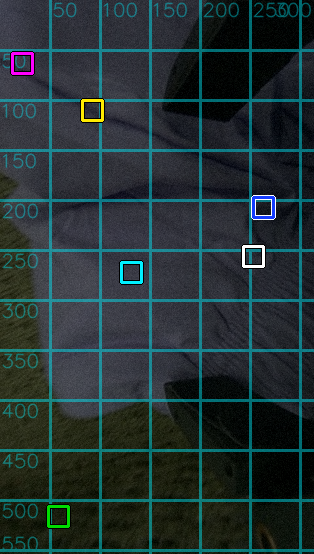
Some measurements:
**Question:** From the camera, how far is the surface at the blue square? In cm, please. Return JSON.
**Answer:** {"result_cm": 11.2}

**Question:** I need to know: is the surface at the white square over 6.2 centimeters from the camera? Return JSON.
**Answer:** {"result": true}

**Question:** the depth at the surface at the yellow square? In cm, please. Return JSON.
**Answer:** {"result_cm": 9.9}

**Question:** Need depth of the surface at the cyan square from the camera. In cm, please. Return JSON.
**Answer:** {"result_cm": 11.7}

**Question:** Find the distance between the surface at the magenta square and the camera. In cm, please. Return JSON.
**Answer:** {"result_cm": 9.2}

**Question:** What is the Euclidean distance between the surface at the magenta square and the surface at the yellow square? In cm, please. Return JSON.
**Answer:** {"result_cm": 2.5}

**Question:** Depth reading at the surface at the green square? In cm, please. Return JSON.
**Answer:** {"result_cm": 13.5}

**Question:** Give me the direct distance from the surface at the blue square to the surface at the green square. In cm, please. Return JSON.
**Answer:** {"result_cm": 17.0}

